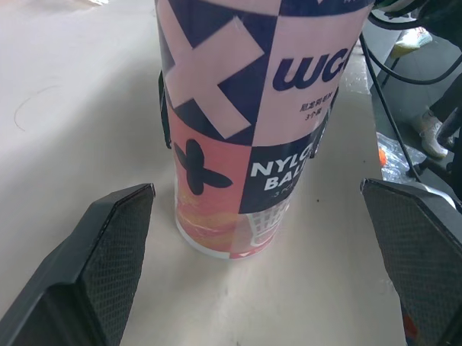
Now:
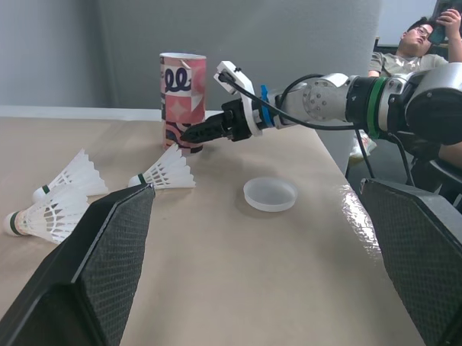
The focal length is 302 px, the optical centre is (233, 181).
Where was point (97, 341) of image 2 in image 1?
on the gripper
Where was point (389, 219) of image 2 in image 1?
on the gripper
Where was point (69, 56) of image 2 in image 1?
out of view
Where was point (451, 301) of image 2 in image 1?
on the gripper
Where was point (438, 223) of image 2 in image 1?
on the gripper
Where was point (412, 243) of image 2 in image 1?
on the gripper
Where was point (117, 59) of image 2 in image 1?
out of view
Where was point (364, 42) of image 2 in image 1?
out of view
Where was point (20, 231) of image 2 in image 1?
out of view
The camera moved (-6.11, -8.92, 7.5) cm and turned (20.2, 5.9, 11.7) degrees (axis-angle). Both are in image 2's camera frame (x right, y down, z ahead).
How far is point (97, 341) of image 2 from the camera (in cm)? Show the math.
Match in image 1: it moves with the camera, so can't triangulate
Depth by eye ≈ 6.3 cm
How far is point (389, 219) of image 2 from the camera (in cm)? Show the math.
Match in image 1: it moves with the camera, so can't triangulate
Depth by eye ≈ 8.2 cm
